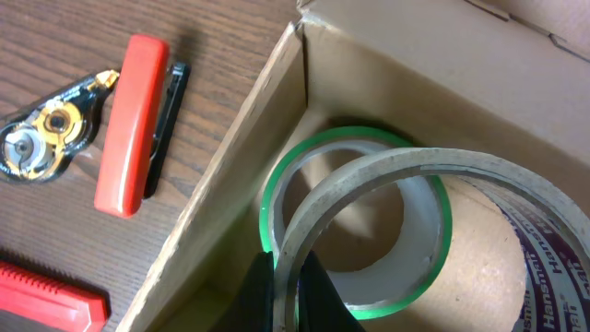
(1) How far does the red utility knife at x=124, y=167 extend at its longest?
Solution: 10.0 cm
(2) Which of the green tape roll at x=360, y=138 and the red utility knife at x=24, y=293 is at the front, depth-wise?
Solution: the green tape roll
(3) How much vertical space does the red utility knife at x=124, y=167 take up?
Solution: 4.1 cm
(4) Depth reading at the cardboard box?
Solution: 9.6 cm
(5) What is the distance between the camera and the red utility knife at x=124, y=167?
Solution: 16.3 cm
